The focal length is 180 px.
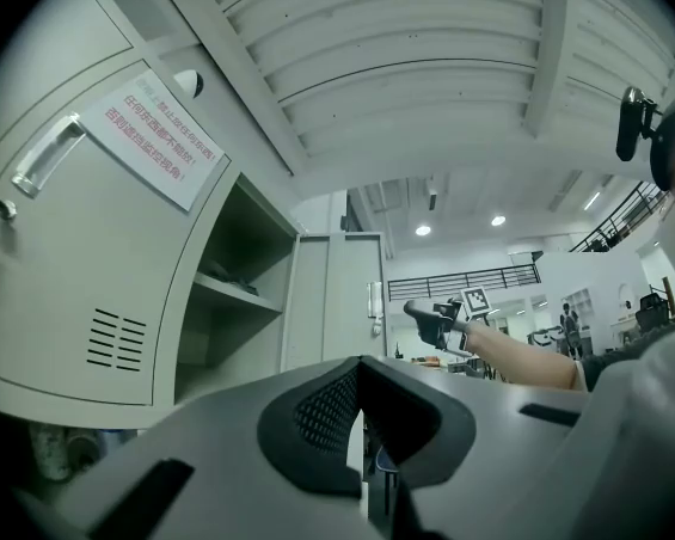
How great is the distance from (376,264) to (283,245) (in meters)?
0.308

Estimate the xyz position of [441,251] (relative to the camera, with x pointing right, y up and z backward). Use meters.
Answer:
(4.034, 0.730, -6.359)

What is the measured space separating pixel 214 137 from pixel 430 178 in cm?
456.8

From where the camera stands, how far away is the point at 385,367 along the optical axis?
0.087m

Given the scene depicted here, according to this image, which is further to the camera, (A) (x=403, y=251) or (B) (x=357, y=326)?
(A) (x=403, y=251)

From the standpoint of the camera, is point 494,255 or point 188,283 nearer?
point 188,283

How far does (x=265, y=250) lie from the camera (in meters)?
0.608

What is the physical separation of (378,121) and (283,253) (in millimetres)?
1218

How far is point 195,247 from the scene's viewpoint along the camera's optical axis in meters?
0.245

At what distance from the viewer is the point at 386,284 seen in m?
0.451

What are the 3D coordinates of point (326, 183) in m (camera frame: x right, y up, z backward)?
(-0.091, 0.676, -1.335)

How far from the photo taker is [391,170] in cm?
116.5

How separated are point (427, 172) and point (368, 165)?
0.434 metres

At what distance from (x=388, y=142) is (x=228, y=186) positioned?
4.271ft

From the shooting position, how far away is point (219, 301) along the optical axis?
0.438m

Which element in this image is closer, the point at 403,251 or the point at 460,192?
the point at 460,192

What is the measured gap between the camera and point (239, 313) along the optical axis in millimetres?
551

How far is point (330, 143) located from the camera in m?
1.270

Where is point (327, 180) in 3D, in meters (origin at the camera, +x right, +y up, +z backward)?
(-0.081, 0.684, -1.312)

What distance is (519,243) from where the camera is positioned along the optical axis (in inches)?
196.81

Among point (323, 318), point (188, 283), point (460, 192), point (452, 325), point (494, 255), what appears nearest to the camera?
point (188, 283)

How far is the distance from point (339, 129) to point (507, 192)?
17.970ft

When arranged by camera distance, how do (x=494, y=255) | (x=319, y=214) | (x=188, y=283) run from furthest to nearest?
(x=494, y=255), (x=319, y=214), (x=188, y=283)
